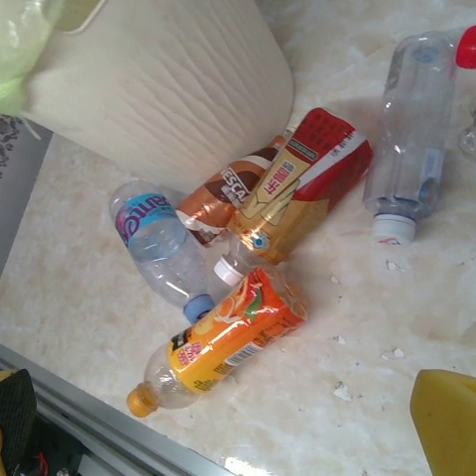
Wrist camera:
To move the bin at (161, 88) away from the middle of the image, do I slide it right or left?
left
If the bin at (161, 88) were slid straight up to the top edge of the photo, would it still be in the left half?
yes
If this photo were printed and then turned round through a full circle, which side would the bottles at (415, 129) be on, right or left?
right
